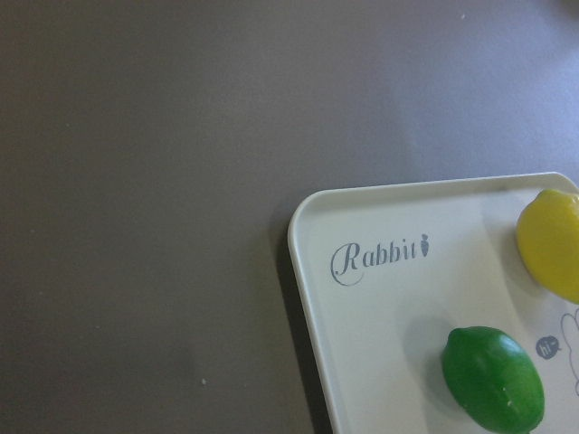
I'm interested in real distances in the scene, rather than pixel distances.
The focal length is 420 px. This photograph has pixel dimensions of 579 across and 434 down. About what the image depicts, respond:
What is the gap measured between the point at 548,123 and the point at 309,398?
36.8 cm

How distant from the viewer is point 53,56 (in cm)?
24.1

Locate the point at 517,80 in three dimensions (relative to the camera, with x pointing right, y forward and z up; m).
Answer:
(0.229, 0.424, 0.140)

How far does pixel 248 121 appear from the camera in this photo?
28.0 cm

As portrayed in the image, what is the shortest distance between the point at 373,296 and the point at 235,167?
0.12 meters

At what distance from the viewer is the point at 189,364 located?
0.22m

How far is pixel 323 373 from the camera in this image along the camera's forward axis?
0.24 metres

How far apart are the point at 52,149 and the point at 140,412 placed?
14.4cm

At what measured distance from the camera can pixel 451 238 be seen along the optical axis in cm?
32.2

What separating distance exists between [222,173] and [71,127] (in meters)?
0.09

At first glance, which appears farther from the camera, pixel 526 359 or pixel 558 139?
pixel 558 139

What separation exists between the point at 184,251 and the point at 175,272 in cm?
1.3

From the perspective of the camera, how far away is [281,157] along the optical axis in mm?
283

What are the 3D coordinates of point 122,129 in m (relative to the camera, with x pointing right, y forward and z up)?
(-0.097, 0.244, 0.052)

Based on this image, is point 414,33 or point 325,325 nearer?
point 325,325

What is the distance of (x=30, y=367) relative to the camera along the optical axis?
0.19 metres

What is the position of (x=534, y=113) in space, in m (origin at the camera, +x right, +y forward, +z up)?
(0.243, 0.418, 0.106)

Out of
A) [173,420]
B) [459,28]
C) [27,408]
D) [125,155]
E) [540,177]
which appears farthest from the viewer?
[459,28]

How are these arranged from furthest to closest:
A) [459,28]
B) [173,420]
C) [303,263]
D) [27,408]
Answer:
[459,28]
[303,263]
[173,420]
[27,408]

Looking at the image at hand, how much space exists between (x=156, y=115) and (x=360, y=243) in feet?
0.51

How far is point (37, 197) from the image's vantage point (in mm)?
215

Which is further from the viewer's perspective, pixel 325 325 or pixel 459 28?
pixel 459 28

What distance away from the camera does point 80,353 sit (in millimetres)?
202
